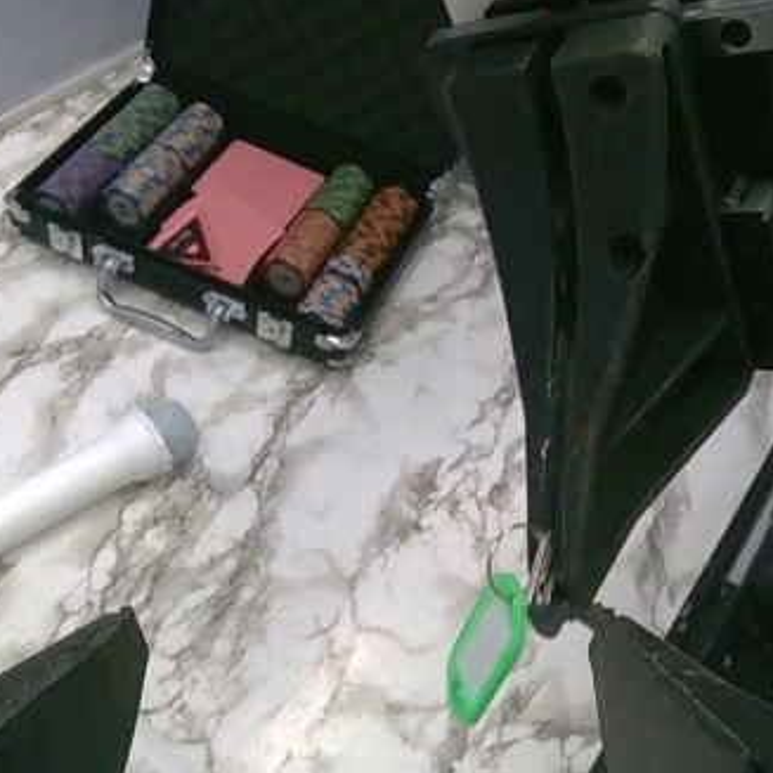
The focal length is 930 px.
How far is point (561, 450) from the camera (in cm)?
21.3
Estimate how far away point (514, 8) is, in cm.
20.1
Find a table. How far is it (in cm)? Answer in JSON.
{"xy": [329, 488], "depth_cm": 67.1}
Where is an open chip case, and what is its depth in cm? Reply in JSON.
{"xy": [235, 192], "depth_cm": 77.7}
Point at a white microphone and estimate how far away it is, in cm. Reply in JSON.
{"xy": [22, 514], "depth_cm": 58.7}
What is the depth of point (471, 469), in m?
0.704
